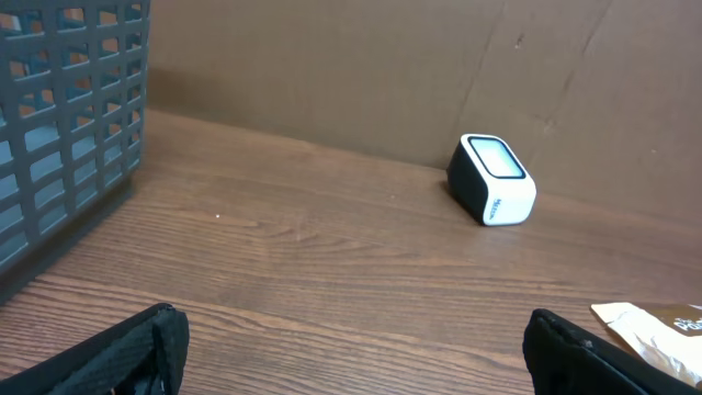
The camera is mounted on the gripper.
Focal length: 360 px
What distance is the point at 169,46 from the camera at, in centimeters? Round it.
57 centimeters from the camera.

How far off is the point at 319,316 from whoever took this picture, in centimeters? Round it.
The depth is 31 centimeters.

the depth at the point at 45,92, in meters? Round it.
It's about 0.24 meters away.

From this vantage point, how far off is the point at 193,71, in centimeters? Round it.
Its depth is about 59 centimeters.

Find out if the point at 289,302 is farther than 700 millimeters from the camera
No

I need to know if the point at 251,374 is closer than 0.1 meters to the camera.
No

